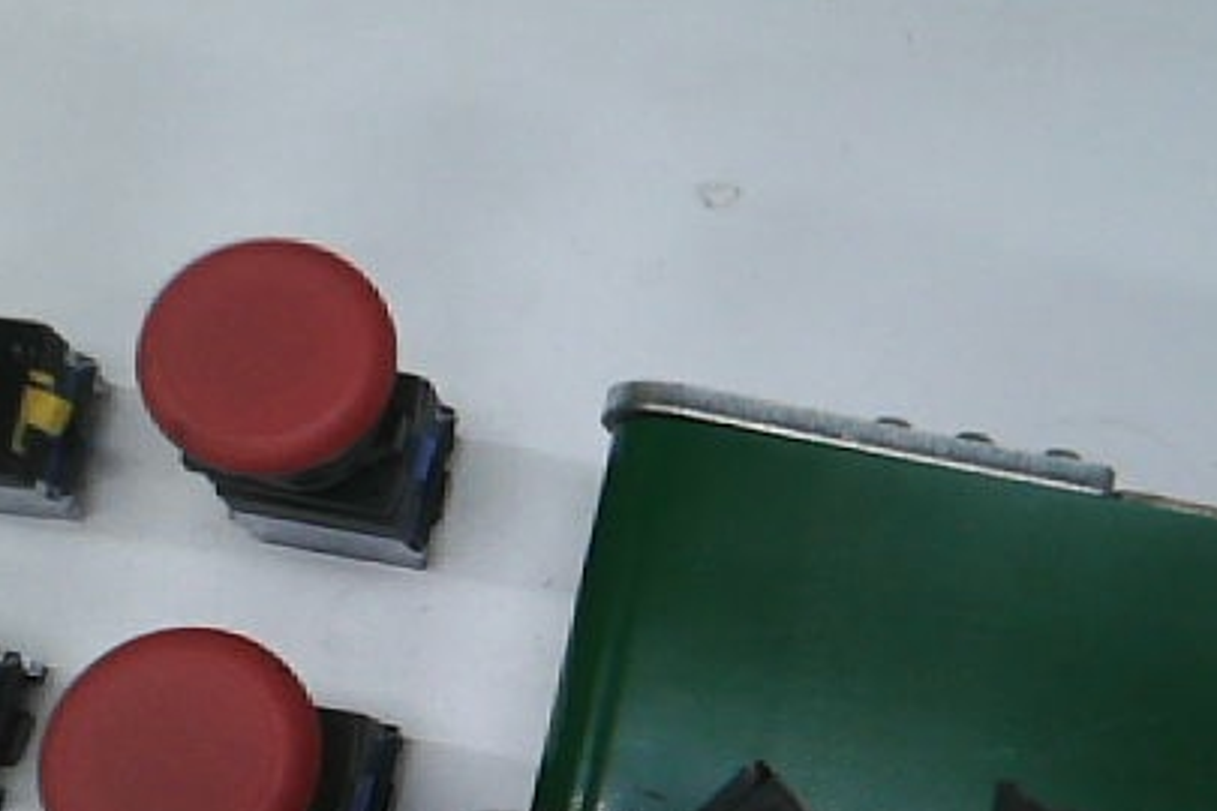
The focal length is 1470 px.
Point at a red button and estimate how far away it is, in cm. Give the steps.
Position in the image: (184, 737)
Opposite edges: (40, 762), (320, 762)
Apparent span = 320 − 40 = 280 px
True span ≈ 3.7 cm
Depth = focal length × true span / apparent span = 1470 × 3.7 / 280 = 19.4 cm
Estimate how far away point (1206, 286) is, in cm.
31.6
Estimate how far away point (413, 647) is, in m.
0.29
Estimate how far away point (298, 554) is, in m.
0.29
